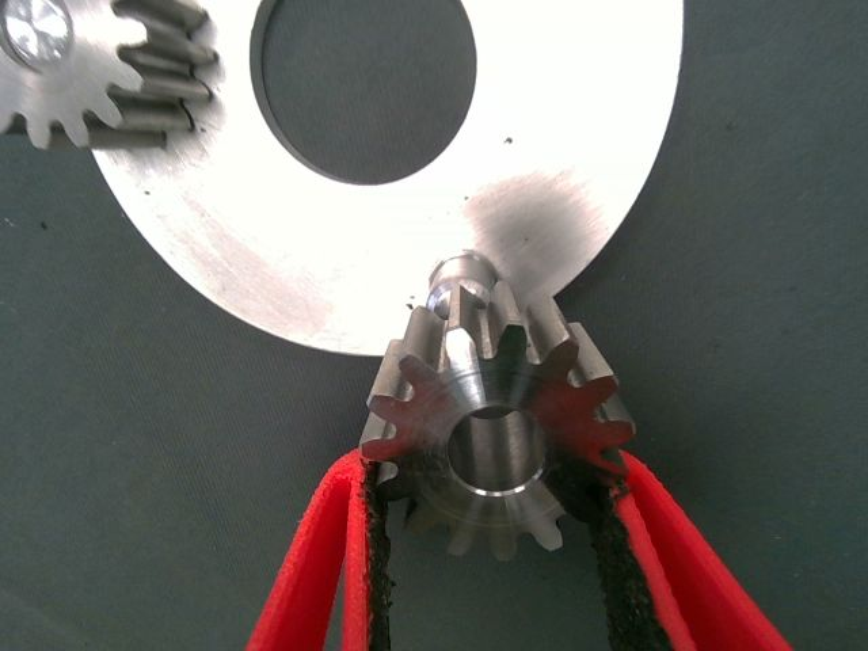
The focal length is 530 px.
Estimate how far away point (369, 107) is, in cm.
12.5
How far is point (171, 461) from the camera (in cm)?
16.0
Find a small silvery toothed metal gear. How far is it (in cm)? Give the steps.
Location: (492, 396)
Opposite edges: (387, 354), (595, 484)
Size in pixels = sqrt((595 - 387)**2 + (484 - 354)**2) = 245 px
Actual size ~ 3.9 cm
Depth = focal length * actual size / size in pixels = 530 * 3.9 / 245 = 8.4 cm
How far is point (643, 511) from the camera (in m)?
0.079
